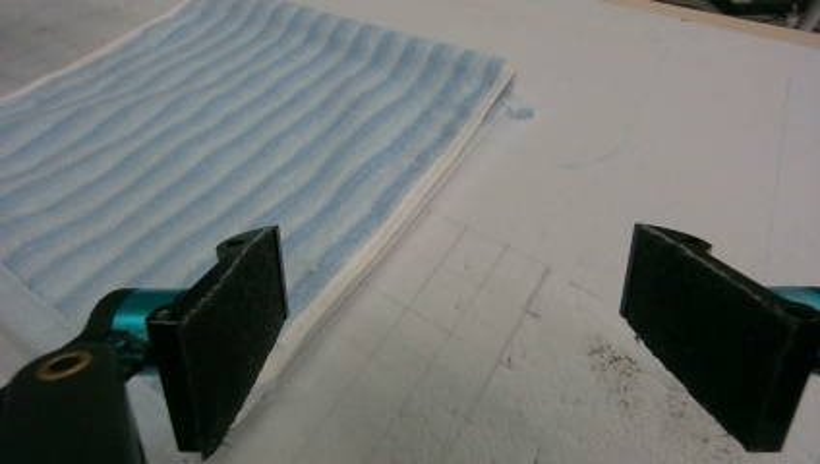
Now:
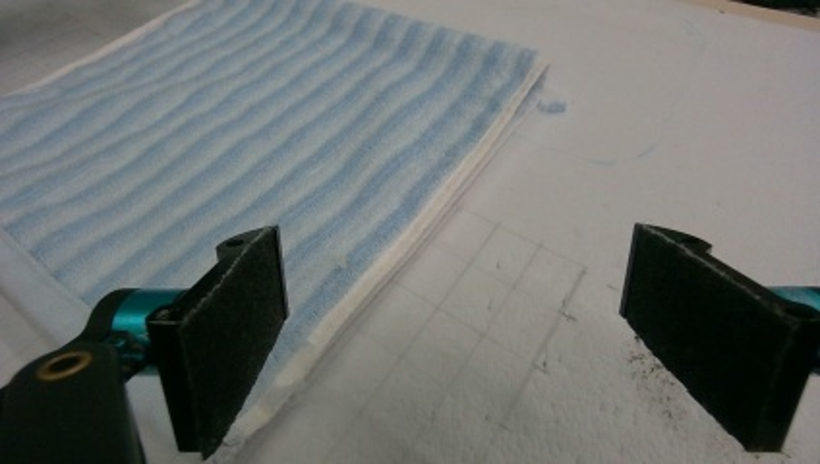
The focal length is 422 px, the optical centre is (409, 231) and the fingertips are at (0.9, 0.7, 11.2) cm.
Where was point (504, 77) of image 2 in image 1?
[473, 84]
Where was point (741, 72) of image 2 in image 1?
[702, 77]
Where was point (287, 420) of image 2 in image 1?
[259, 419]
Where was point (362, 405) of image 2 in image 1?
[333, 403]
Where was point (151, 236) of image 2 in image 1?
[127, 244]
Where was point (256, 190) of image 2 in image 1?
[231, 197]
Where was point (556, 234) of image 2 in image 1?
[522, 235]
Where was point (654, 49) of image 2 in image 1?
[619, 56]
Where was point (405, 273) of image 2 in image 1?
[376, 275]
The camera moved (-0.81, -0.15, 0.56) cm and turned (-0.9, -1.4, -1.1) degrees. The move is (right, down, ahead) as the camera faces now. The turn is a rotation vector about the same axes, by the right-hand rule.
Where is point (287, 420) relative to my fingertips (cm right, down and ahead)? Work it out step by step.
Same point in image 1: (259, 419)
Lens distortion: small
With the camera's turn undone = (259, 419) rotated by (0.9, 1.4, 1.1) degrees = (268, 407)
Disparity in x = 268 − 287 = -19 px
Pixels from centre = 268 − 409 = -141 px
Depth = (focal length × move right − pixels from centre × move ahead) ÷ disparity = (422 × (-0.81) − (-141) × 0.56) ÷ (-19) = (-341.82 − (-78.96)) ÷ (-19) = -262.86 ÷ (-19) = 13.8 cm
Right of the camera = (x − centre x) × depth ÷ focal length = (287 − 409) × 13.8 ÷ 422 = -4.0 cm
Down from the camera = (y − centre y) × depth ÷ focal length = (420 − 231) × 13.8 ÷ 422 = 6.2 cm
From the fingertips = (right, down, depth) − fingertips = (-4.0, 6.2, 13.8) − (0.9, 0.7, 11.2) = (-4.9, 5.5, 2.6) cm
Between the fingers? no
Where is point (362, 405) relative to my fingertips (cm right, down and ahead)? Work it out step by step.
Same point in image 1: (333, 403)
Lens distortion: small
With the camera's turn undone = (333, 403) rotated by (0.9, 1.4, 1.1) degrees = (341, 393)
Disparity in x = 341 − 362 = -21 px
Pixels from centre = 341 − 409 = -68 px
Depth = (focal length × move right − pixels from centre × move ahead) ÷ disparity = (422 × (-0.81) − (-68) × 0.56) ÷ (-21) = (-341.82 − (-38.08)) ÷ (-21) = -303.74 ÷ (-21) = 14.5 cm
Right of the camera = (x − centre x) × depth ÷ focal length = (362 − 409) × 14.5 ÷ 422 = -1.6 cm
Down from the camera = (y − centre y) × depth ÷ focal length = (405 − 231) × 14.5 ÷ 422 = 6.0 cm
From the fingertips = (right, down, depth) − fingertips = (-1.6, 6.0, 14.5) − (0.9, 0.7, 11.2) = (-2.5, 5.3, 3.3) cm
Between the fingers? no
